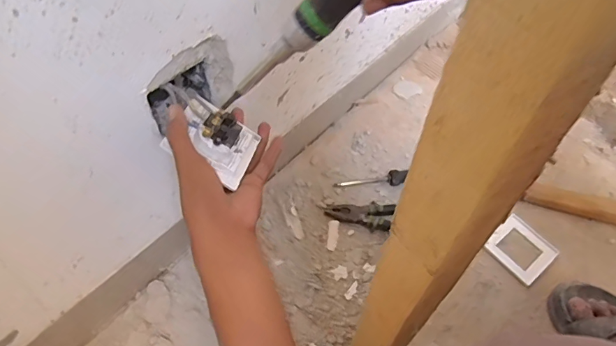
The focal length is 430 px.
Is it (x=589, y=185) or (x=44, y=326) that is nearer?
(x=44, y=326)

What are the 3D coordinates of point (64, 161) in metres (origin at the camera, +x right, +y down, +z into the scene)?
(-0.206, -0.010, 0.367)

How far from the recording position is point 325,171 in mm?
726

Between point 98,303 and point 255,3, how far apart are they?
437mm

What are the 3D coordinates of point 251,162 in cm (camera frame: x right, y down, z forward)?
(-5.9, -1.1, 45.2)

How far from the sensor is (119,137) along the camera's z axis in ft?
1.323

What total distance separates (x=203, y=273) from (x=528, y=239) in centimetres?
53.3

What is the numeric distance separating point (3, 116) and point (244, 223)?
7.66 inches

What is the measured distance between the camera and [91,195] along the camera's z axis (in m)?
0.418

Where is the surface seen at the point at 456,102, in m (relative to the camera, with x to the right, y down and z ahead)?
(0.049, -0.024, 0.144)

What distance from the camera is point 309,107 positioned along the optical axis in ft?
2.203

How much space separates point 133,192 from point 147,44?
176mm

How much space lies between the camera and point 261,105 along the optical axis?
22.38 inches

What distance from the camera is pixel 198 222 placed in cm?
36.9

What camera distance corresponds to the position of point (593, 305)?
581 millimetres

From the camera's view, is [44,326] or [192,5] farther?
[44,326]

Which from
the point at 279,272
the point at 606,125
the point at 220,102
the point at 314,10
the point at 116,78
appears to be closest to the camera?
the point at 314,10

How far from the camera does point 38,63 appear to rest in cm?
30.0

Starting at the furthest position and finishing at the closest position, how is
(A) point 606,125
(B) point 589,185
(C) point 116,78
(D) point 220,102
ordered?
(A) point 606,125 > (B) point 589,185 > (D) point 220,102 > (C) point 116,78

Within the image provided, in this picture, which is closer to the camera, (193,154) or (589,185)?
(193,154)

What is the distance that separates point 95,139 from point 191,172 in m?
0.089

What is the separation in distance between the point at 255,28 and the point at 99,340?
43.9 cm

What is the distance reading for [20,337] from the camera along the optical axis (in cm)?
46.0
